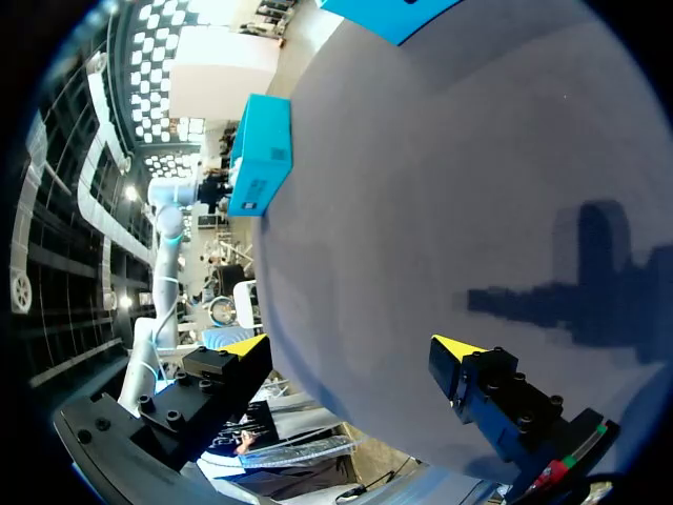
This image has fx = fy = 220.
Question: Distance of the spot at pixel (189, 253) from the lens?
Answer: ~6096 mm

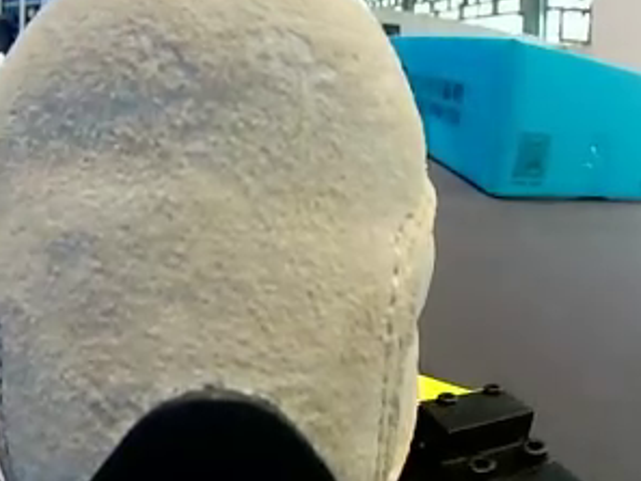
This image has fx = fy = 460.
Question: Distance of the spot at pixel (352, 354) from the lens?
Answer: ~61 mm

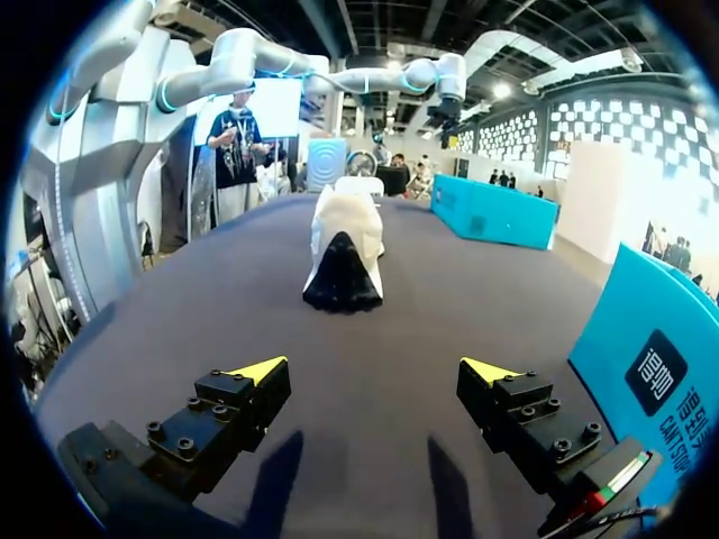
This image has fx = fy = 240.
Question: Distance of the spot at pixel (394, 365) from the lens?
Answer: ~194 mm

